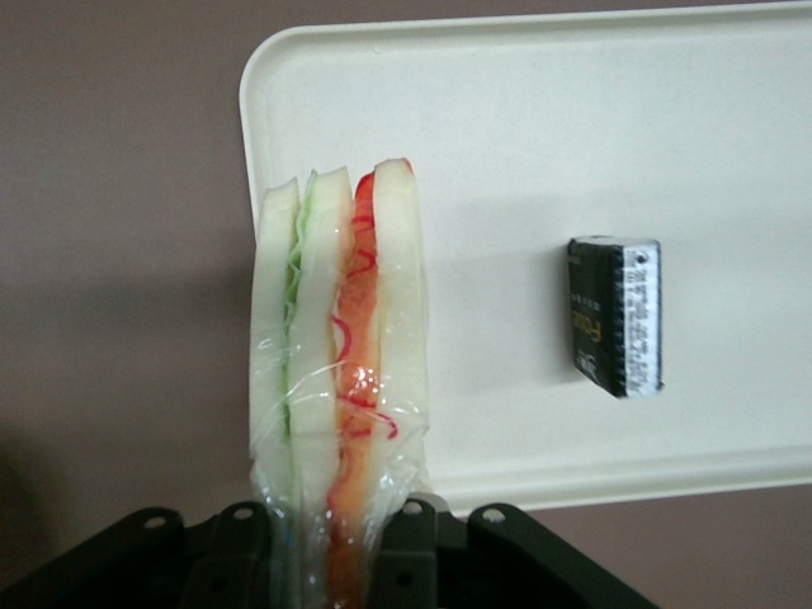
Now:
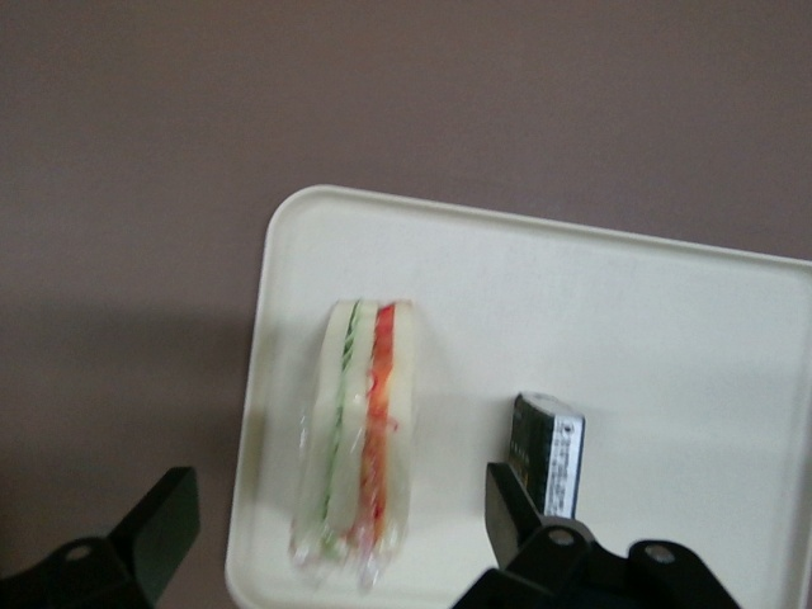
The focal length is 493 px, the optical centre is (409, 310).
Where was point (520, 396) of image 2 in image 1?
[573, 241]
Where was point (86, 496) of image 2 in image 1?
[126, 439]
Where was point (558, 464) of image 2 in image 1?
[635, 302]
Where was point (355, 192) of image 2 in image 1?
[333, 29]
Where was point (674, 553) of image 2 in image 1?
on the gripper
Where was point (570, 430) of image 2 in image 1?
[644, 260]
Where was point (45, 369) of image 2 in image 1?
[40, 316]
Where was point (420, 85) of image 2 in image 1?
out of view
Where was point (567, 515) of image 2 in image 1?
[653, 357]
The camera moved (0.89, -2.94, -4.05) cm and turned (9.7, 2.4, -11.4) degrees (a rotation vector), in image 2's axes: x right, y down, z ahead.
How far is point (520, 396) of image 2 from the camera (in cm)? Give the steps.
In image 1: (573, 241)
Lens distortion: small
Corrected for the turn = (573, 241) rotated by (-9.7, -2.4, 11.4) degrees = (552, 356)
Disparity in y = 356 − 396 = -40 px
Pixels from centre = 356 − 310 = 46 px
Depth = (focal length × move down − pixels from centre × move ahead) ÷ disparity = (493 × (-2.94) − 46 × (-4.05)) ÷ (-40) = (-1449.42 − (-186.3)) ÷ (-40) = -1263.12 ÷ (-40) = 31.6 cm
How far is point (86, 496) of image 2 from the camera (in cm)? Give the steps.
In image 1: (126, 439)
Lens distortion: small
Corrected for the turn = (126, 439) rotated by (-9.7, -2.4, 11.4) degrees = (52, 470)
Disparity in x = 52 − 86 = -34 px
Pixels from centre = 52 − 409 = -357 px
Depth = (focal length × move right − pixels from centre × move ahead) ÷ disparity = (493 × 0.89 − (-357) × (-4.05)) ÷ (-34) = (438.77 − 1445.85) ÷ (-34) = -1007.08 ÷ (-34) = 29.6 cm
